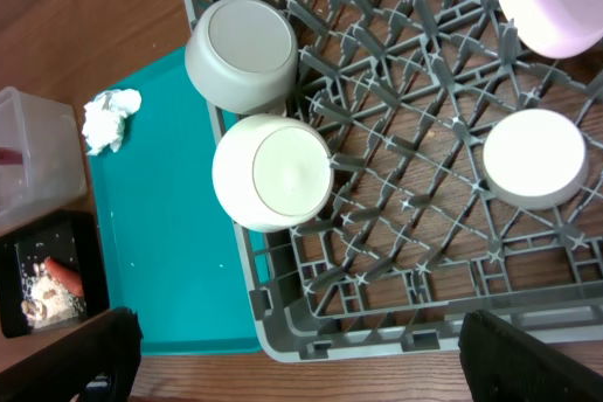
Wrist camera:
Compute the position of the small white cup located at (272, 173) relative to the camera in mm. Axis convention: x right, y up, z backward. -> (-23, 14, -334)
